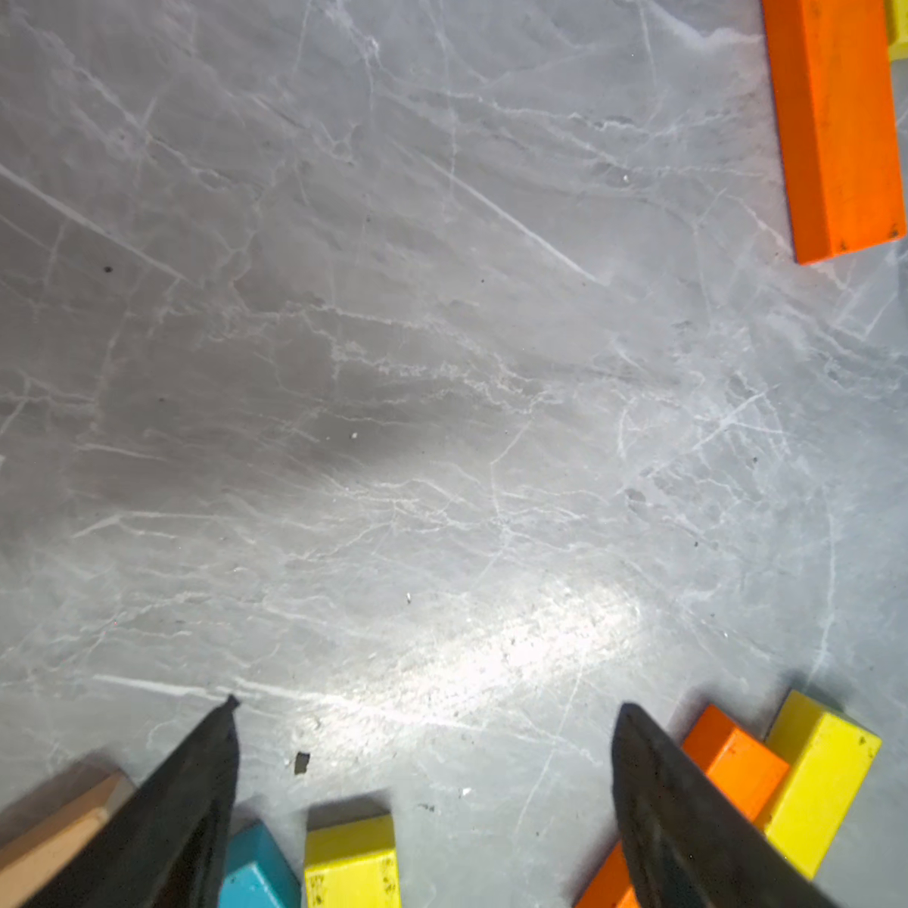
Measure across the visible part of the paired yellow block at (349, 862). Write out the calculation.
Physical span ≈ 2.8 cm
Edge pixels: (305, 864), (395, 861)
Apparent span = sqrt((395 - 305)^2 + (864 - 861)^2) = 90 px
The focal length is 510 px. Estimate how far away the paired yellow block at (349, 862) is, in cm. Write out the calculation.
Distance from the camera = focal length * physical span / apparent span = 510 * 2.8 / 90 = 15.9 cm
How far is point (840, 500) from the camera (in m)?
0.19
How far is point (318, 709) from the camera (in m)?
0.17
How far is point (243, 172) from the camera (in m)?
0.14
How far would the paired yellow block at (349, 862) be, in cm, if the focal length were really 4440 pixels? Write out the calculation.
Distance from the camera = focal length * physical span / apparent span = 4440 * 2.8 / 90 = 138.1 cm
